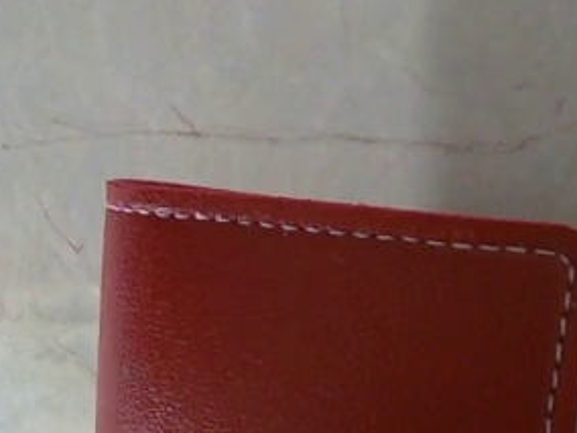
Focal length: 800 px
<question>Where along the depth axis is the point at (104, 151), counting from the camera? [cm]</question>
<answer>Depth: 16.2 cm.</answer>
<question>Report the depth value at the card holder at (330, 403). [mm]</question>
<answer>I'd say 99 mm.</answer>
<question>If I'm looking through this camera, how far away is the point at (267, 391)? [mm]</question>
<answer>It's roughly 103 mm from the lens.</answer>
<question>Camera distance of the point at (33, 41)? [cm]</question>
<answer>About 17.1 cm from the camera.</answer>
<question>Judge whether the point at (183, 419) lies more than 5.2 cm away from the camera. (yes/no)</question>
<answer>Yes</answer>
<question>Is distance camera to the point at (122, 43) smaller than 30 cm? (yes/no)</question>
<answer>Yes</answer>
